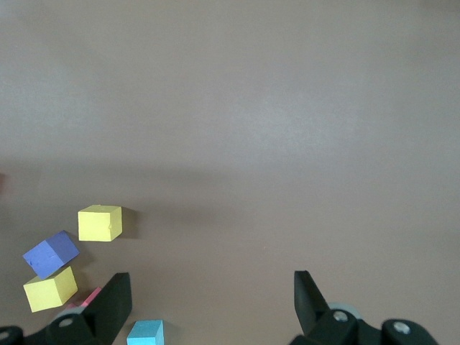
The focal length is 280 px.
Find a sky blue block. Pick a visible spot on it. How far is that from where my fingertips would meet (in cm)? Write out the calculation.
Where the fingertips would meet: at (213, 274), depth ≈ 16.4 cm
Sky blue block: at (145, 333), depth ≈ 57.4 cm
Ahead = object depth − fingertip depth = 57.4 − 16.4 = 41.0 cm
Right of the fingertips ≈ -16.8 cm
Down from the fingertips ≈ 27.4 cm
Total distance = √(ahead² + right² + down²) = √(41.0² + (-16.8)² + 27.4²) = 52.1 cm
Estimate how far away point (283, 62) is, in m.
0.559
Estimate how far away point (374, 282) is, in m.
0.604
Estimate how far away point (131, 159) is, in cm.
58.1
